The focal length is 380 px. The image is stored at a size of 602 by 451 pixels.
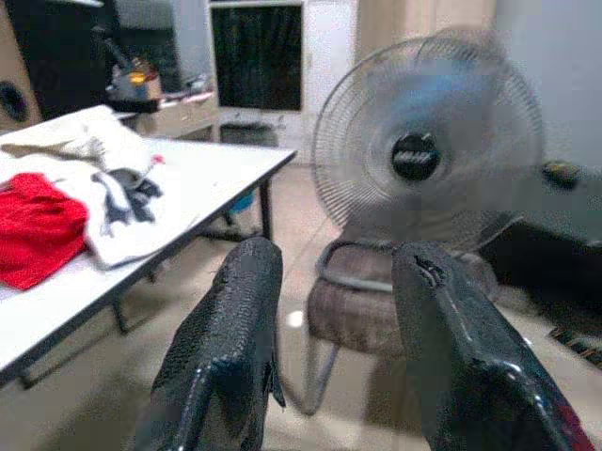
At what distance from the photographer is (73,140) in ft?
1.97

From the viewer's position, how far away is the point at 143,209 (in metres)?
0.51

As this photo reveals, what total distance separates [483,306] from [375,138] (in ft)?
2.56

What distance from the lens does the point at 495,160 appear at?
2.456 ft

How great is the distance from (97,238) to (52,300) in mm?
91

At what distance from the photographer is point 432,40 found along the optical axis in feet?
2.46

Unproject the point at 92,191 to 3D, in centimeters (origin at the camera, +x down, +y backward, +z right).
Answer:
(-4.4, -49.0, -26.7)

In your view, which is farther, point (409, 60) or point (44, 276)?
point (409, 60)

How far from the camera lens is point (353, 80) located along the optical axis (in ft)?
2.69

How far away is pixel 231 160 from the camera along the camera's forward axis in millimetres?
803

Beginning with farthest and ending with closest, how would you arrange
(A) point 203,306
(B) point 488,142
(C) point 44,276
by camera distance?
(B) point 488,142, (C) point 44,276, (A) point 203,306

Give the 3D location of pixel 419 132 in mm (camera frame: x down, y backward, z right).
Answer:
(-190, -771, 241)

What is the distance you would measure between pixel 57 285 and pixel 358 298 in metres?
0.60

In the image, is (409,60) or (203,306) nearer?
(203,306)

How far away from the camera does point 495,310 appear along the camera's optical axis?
2.70 inches

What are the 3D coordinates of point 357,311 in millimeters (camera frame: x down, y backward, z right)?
(190, -844, 125)

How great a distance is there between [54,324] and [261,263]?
1.134ft

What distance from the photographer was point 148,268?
1.437 feet

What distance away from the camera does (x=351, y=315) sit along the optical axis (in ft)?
2.80

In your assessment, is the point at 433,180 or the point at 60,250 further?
the point at 433,180

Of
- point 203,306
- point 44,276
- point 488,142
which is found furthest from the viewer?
point 488,142

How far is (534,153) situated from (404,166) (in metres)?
0.24

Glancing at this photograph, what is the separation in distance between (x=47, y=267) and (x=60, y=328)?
4.03 inches
